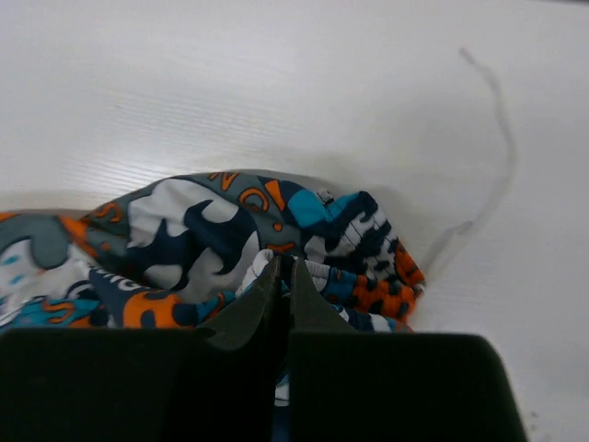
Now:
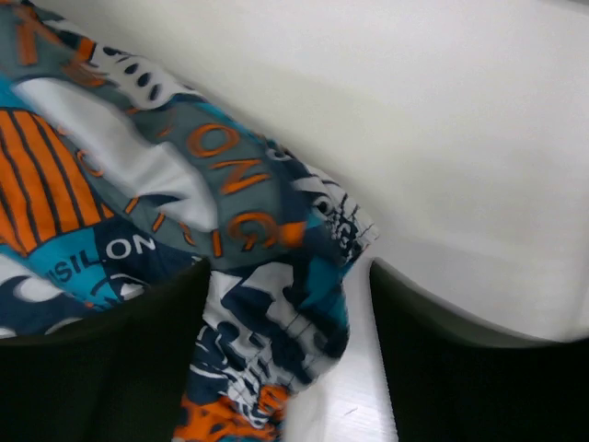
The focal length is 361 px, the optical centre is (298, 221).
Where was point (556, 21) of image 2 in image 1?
out of view
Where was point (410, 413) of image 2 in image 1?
on the gripper
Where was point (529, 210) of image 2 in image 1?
out of view
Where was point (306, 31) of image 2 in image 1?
[372, 76]
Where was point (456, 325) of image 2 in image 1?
on the gripper
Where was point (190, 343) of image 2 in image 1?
on the gripper
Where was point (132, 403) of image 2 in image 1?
on the gripper
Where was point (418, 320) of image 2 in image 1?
on the gripper
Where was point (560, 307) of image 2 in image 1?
out of view
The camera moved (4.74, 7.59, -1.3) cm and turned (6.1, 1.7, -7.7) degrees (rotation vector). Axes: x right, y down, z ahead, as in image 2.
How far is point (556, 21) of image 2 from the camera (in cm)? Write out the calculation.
Same point in image 1: out of view, so can't triangulate
Depth ≈ 26.3 cm
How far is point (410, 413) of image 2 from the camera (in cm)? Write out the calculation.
Same point in image 1: it moves with the camera, so can't triangulate
Depth ≈ 8.3 cm
